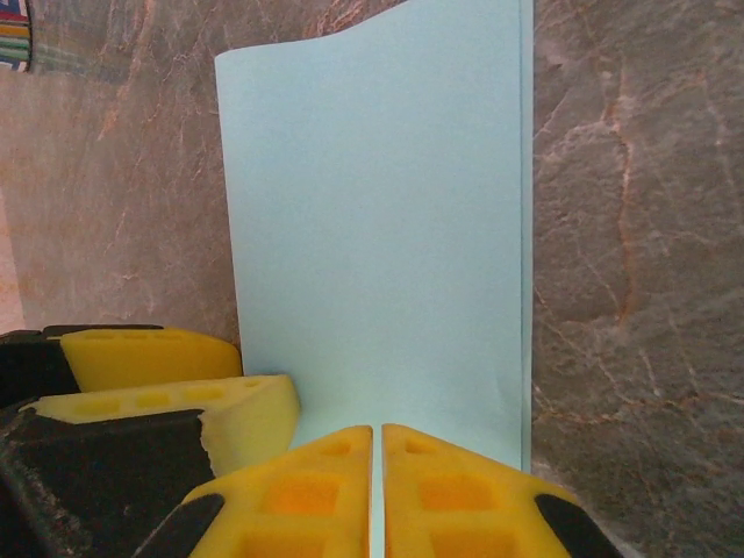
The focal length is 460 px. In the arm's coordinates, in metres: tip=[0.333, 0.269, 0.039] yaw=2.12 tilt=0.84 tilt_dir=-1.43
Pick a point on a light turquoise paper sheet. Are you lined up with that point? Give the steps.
Light turquoise paper sheet: at (378, 138)
Where the gripper would land if it went straight down: (442, 413)
Offset right in the picture: about -0.019 m
Offset up in the picture: about 0.065 m
Picture right, in the arm's axes = (cos(yaw), sin(yaw)) = (cos(2.12), sin(2.12)) = (-0.522, 0.853)
Picture up, in the arm's axes = (-sin(yaw), cos(yaw)) = (-0.853, -0.522)
Move = offset right * picture right + offset up * picture up = -0.019 * (-0.522, 0.853) + 0.065 * (-0.853, -0.522) = (-0.046, -0.050) m
Target = tip + move = (0.333, 0.269) + (-0.046, -0.050) = (0.287, 0.219) m
Distance to move = sqrt((-0.046)^2 + (-0.050)^2) = 0.068 m
Lined up (within 0.02 m)? 0.068 >= 0.02, so no
